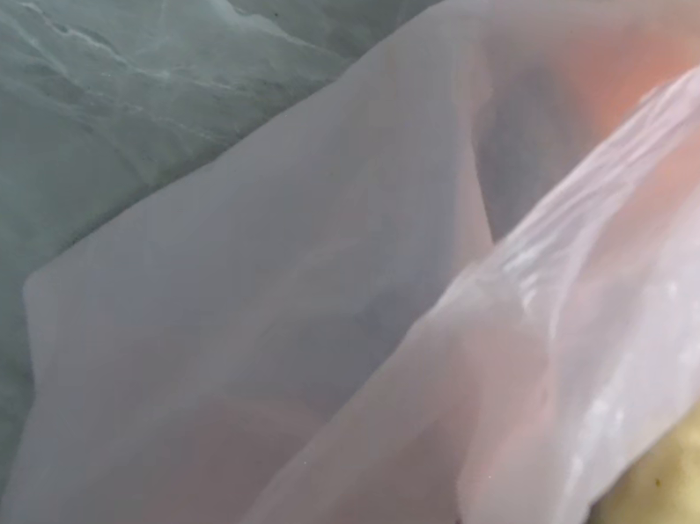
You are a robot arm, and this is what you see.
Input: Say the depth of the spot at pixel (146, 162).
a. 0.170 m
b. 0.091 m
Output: a
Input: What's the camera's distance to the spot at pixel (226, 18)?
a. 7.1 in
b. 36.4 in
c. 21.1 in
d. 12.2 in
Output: a
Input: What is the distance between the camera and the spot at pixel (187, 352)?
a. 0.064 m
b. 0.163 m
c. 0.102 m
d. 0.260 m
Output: b
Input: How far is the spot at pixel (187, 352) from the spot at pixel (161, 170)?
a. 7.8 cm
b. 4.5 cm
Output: b
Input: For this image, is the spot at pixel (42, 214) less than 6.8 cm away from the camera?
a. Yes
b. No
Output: b
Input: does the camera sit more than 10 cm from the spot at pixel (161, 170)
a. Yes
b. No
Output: a
